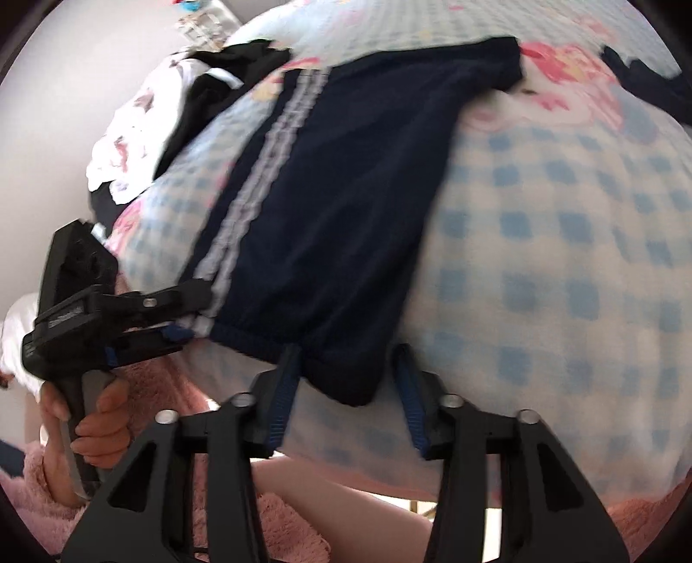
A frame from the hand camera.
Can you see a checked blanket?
Yep.
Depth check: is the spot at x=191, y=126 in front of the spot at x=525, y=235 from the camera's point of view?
Nope.
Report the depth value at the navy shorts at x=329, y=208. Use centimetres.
13.6
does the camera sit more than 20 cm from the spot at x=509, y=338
Nope.
